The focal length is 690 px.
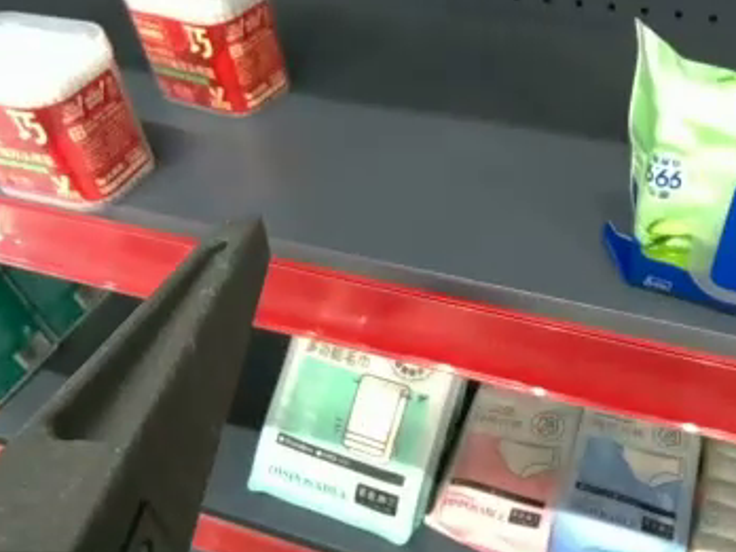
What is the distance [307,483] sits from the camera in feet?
2.31

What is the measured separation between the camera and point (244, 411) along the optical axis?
80.7cm

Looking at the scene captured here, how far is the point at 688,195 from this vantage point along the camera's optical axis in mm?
260

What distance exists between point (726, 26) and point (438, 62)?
0.21 metres

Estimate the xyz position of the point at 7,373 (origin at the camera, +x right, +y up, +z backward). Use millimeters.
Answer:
(-403, -110, -863)

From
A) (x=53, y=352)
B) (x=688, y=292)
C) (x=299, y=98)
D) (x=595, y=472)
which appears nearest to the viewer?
(x=688, y=292)

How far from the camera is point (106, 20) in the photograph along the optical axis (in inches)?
24.46

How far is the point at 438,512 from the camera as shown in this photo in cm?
66.0

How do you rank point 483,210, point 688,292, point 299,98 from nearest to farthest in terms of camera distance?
point 688,292 < point 483,210 < point 299,98

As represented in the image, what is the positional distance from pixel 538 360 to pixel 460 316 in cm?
4.2

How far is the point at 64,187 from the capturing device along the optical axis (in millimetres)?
407

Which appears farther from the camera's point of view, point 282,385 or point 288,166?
point 282,385

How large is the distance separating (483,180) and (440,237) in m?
0.05

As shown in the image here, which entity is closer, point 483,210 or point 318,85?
point 483,210

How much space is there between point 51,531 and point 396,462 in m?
0.62

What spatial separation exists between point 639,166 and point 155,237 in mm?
255

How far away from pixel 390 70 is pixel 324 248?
17.9cm

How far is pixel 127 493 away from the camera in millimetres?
82

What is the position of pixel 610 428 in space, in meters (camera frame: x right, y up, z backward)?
(0.236, -0.150, -0.661)

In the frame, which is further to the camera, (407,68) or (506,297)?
(407,68)

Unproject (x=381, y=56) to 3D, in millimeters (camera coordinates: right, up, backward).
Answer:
(10, 155, -495)

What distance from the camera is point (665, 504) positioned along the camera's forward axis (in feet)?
1.99

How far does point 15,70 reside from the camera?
381 millimetres
